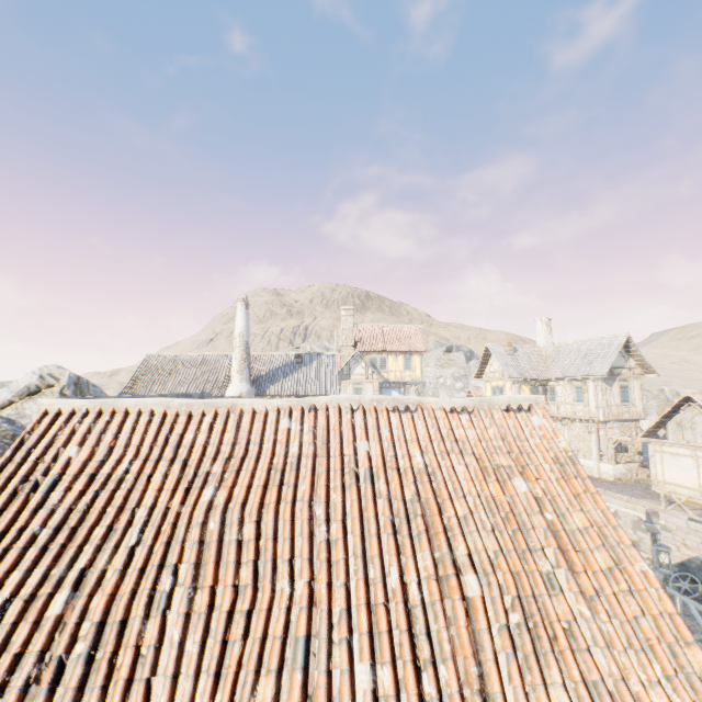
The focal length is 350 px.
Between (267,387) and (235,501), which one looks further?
(267,387)

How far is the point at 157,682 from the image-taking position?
9.81 feet

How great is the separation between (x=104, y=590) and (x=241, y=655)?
1.54 meters

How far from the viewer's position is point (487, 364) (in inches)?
1230

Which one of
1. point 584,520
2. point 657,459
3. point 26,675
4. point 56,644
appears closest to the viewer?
point 26,675

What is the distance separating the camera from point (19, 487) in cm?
425

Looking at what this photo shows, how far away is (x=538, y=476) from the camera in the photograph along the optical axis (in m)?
4.77

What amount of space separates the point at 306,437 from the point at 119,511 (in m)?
2.36

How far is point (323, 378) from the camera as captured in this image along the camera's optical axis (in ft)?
78.0

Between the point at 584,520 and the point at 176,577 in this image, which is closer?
the point at 176,577

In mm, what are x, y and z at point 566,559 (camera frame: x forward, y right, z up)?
(3941, 2420, -2346)

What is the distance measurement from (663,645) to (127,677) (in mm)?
4907

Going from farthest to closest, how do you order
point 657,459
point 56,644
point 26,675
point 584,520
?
point 657,459, point 584,520, point 56,644, point 26,675

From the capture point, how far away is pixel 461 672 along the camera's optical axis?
314 cm

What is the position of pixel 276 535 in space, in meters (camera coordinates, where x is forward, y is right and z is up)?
(3.97, -0.84, -2.09)

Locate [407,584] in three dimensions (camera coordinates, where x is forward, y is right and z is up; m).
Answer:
(3.69, 0.59, -2.45)

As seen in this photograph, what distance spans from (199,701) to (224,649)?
0.35 metres

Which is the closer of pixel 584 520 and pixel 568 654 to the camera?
pixel 568 654

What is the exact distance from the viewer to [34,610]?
130 inches

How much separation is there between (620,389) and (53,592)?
100ft

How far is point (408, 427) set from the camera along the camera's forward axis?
5289mm

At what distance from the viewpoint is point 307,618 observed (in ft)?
11.0

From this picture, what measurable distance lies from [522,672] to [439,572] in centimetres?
100
